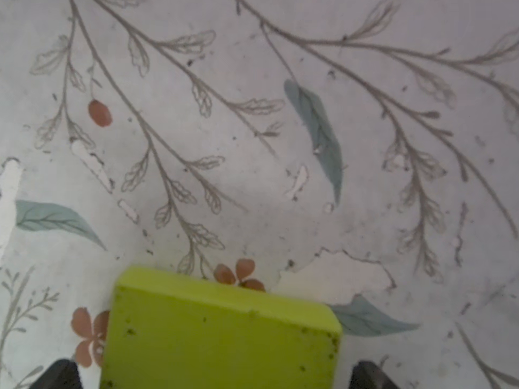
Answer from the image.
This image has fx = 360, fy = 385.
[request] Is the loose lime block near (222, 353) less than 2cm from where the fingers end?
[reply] Yes.
